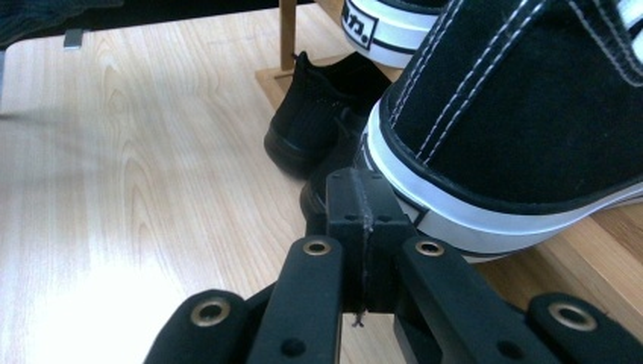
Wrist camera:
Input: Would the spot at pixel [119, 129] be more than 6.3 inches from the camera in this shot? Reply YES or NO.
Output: YES.
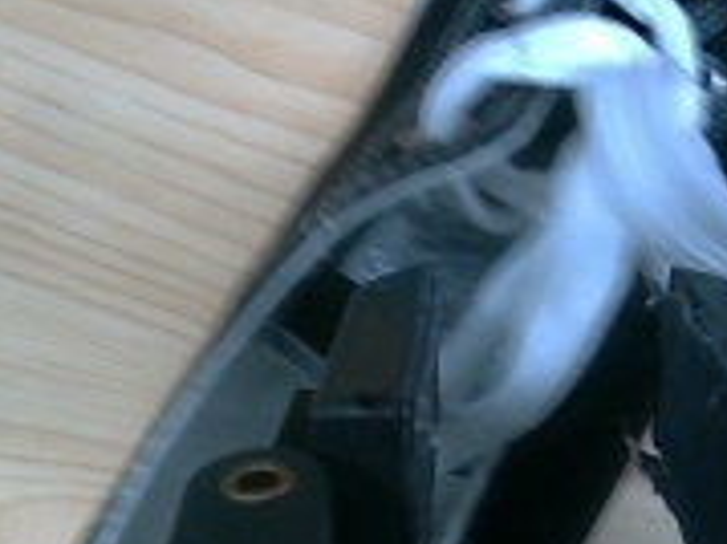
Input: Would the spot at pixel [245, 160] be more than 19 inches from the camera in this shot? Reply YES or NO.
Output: NO.
